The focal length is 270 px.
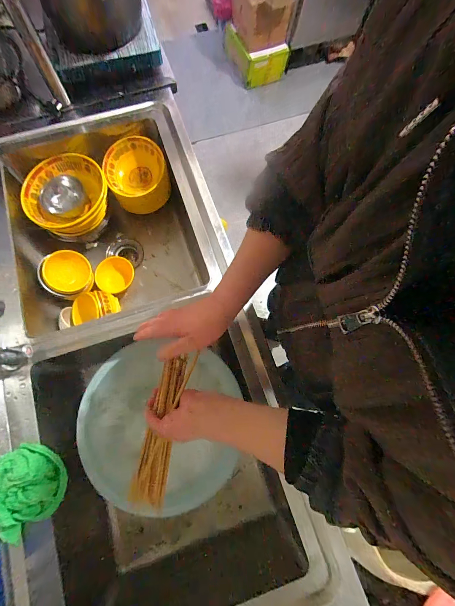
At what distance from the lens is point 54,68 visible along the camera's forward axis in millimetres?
617

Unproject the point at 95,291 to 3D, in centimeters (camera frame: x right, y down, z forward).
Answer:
(-35.9, -3.1, 70.5)

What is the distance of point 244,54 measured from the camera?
1.494m

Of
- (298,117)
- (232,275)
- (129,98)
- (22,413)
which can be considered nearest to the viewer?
(232,275)

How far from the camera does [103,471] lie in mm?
566

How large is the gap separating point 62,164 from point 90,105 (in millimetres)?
172

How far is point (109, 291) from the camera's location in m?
0.740

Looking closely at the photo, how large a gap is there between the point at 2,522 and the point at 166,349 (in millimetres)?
415

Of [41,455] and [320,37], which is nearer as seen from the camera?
[41,455]

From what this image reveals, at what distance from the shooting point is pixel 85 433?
585mm

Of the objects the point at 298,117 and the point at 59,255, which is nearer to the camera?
the point at 59,255

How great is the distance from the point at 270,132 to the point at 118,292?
1416 millimetres

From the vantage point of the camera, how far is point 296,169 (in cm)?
32.6

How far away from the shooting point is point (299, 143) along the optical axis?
0.309 meters

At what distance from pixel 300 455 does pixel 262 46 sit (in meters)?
1.988

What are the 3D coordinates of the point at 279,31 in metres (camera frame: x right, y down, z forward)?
(0.267, -1.467, 1.475)

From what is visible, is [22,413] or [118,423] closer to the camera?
[22,413]

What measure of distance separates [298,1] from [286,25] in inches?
3.88

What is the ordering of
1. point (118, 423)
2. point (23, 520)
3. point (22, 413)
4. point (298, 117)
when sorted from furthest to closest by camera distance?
point (298, 117) → point (118, 423) → point (22, 413) → point (23, 520)

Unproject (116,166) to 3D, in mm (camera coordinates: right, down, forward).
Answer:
(-322, -389, 749)

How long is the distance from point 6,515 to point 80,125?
862 mm

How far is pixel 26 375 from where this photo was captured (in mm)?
520

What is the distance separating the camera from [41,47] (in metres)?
0.576
